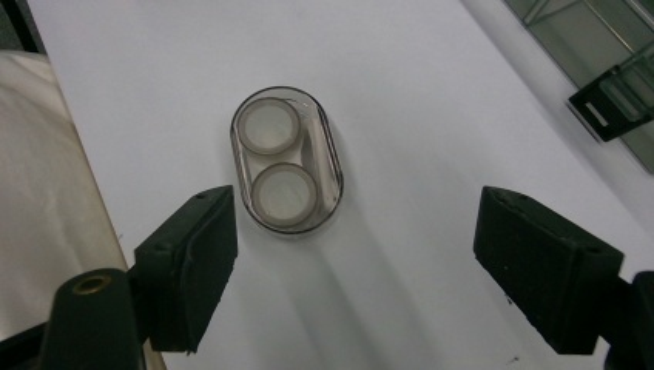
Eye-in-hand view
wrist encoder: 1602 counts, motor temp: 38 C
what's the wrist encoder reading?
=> 1602 counts
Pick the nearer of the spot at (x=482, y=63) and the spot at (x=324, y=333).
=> The spot at (x=324, y=333).
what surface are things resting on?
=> a plain white surface
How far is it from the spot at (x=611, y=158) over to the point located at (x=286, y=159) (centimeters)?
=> Approximately 15.1 cm.
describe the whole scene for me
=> Two black gripper jaws are open over a white surface, with a clear rounded container holding two round discs lying between and above them. Cream fabric runs along the left side. A transparent item with a black part is partly visible at the top right.
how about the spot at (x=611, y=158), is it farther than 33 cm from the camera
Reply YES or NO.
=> NO.
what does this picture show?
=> A small clear oval container with two round whitish pieces inside sits on a white surface, between two dark gripper fingers.
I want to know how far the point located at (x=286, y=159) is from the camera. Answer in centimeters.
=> Approximately 13.8 cm.
